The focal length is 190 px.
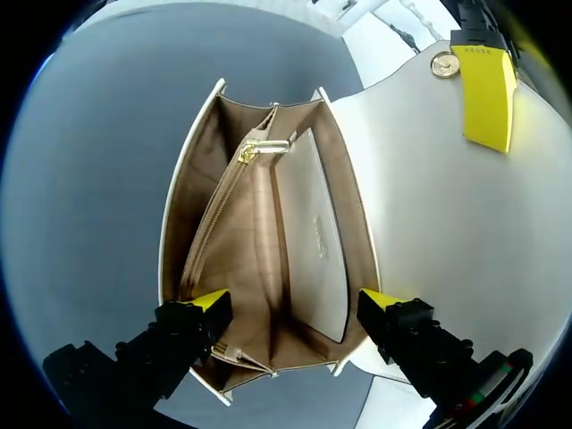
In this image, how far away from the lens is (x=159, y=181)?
0.15 meters

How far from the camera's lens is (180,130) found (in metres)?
0.17

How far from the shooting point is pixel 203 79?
0.18m

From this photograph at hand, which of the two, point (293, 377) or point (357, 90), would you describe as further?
point (357, 90)

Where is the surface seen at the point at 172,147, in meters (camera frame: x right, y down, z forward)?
(-0.133, -0.080, 0.161)

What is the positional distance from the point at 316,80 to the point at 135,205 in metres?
0.34

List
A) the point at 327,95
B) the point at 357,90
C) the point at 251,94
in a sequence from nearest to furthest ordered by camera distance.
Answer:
1. the point at 251,94
2. the point at 327,95
3. the point at 357,90

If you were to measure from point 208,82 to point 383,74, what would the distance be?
351 mm

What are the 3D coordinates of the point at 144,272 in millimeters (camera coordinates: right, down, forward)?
(-148, 49, 137)

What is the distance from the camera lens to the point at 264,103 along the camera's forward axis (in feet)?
0.72

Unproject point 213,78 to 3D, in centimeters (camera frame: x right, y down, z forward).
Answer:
(-11.3, -19.8, 18.6)

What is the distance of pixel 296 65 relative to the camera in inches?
10.09

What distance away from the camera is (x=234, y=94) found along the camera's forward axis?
0.654ft

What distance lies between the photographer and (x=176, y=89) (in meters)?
0.16

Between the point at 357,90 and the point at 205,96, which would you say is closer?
the point at 205,96

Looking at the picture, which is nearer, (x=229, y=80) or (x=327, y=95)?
(x=229, y=80)

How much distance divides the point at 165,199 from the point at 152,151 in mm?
59

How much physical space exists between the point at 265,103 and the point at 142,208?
0.20m

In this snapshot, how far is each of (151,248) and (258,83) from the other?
0.832 ft

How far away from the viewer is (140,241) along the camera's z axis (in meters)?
0.14

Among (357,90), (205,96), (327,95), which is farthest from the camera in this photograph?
(357,90)

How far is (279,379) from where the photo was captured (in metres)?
0.19

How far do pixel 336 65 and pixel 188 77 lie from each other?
31.9cm
